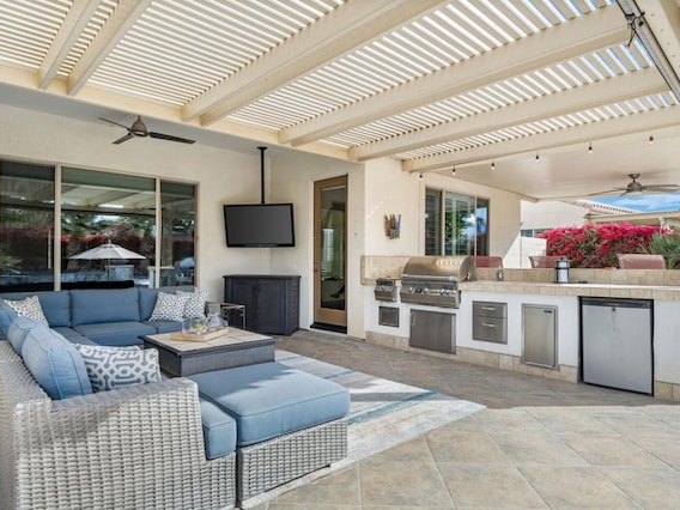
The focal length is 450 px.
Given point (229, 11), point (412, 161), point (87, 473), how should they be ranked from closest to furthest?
point (87, 473) → point (229, 11) → point (412, 161)

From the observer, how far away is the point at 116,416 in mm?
1856

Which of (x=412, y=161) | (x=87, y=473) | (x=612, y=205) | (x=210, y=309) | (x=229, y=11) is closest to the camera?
(x=87, y=473)

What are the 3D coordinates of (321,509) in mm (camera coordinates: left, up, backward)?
(91, -1238, -2187)

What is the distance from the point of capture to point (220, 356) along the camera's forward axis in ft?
11.6

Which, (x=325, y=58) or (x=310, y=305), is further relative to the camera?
(x=310, y=305)

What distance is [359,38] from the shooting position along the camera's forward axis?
309 cm

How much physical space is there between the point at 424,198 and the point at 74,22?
5.76 metres

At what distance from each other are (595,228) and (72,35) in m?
9.31

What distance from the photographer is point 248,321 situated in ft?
23.3

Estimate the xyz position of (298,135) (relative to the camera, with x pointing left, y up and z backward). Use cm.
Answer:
(51, 148, -556)

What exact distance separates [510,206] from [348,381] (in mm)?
7722

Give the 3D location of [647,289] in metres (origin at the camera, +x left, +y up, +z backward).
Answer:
(-2.79, -0.31, -4.12)

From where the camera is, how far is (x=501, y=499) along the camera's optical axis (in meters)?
2.28

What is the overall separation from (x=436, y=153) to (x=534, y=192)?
4.86 m

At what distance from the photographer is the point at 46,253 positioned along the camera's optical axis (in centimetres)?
572

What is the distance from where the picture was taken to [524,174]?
27.0ft

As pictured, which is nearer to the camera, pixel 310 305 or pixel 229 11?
pixel 229 11

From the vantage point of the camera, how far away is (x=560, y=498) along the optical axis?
2296 mm

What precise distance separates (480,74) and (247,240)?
4.67 meters

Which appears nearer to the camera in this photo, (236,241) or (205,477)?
(205,477)

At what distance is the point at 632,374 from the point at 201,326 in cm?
392

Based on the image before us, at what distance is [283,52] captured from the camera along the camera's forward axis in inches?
137
